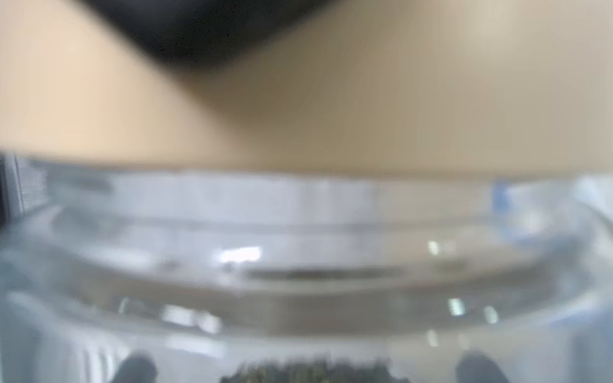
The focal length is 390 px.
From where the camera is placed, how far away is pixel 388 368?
0.213 meters

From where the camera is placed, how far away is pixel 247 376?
0.210 meters

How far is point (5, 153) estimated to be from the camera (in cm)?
37.2

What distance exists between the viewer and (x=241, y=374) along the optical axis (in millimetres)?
210

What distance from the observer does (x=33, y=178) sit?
366 mm
